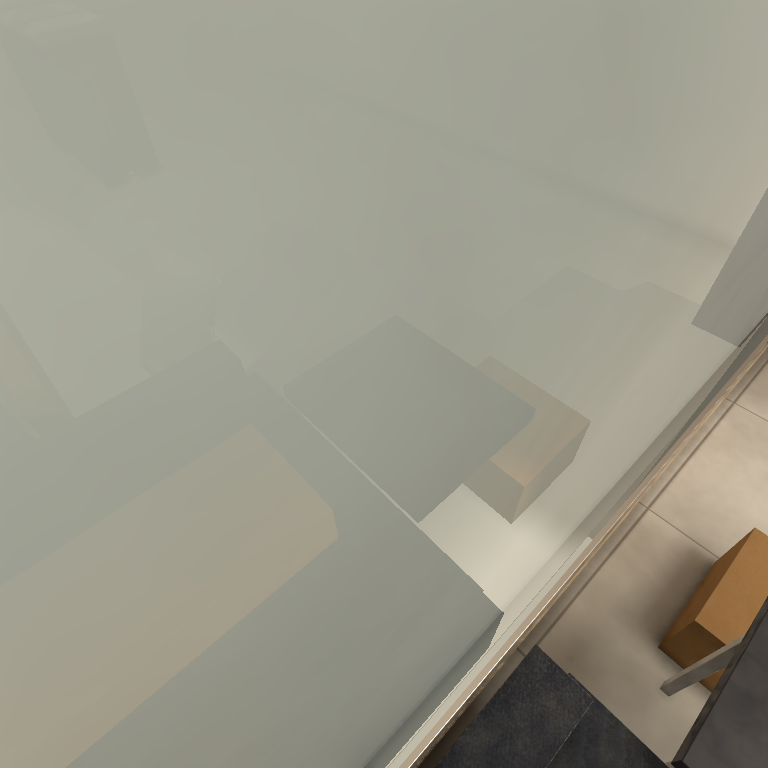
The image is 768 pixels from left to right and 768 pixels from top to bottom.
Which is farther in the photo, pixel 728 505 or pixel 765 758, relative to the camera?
pixel 728 505

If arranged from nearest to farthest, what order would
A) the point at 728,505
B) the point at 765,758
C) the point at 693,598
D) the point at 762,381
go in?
the point at 765,758, the point at 693,598, the point at 728,505, the point at 762,381

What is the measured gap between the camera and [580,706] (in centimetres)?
71.0

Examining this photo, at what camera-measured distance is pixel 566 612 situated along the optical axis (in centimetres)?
134.2

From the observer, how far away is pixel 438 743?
1.16 metres

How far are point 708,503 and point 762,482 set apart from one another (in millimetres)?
208

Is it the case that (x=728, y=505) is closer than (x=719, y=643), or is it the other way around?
(x=719, y=643)

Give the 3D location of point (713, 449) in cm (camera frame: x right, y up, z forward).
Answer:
(108.7, -21.6, 166.6)

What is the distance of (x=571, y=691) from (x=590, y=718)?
113mm

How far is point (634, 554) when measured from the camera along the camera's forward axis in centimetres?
144.1

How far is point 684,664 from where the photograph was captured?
4.039ft

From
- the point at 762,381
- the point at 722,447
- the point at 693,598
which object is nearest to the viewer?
the point at 693,598

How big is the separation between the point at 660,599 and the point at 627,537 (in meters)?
0.18

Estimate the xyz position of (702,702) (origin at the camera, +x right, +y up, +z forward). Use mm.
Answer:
(756, -756, 1199)

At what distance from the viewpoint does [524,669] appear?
2.438ft

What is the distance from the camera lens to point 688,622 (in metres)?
1.16

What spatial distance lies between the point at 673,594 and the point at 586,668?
0.33 m

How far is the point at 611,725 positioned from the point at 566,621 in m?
0.57

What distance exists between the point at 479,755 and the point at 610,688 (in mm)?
730

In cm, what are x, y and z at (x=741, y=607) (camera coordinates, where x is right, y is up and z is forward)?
(80.0, -50.0, 113.0)

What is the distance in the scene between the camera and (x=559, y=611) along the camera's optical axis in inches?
52.92

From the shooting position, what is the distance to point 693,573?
1.40m

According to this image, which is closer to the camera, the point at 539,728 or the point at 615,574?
the point at 539,728
